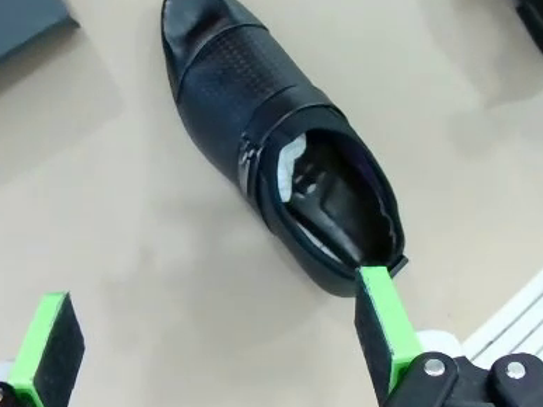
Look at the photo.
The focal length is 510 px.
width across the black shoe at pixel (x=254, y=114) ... 8.5 centimetres
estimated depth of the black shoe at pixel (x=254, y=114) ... 32.6 centimetres
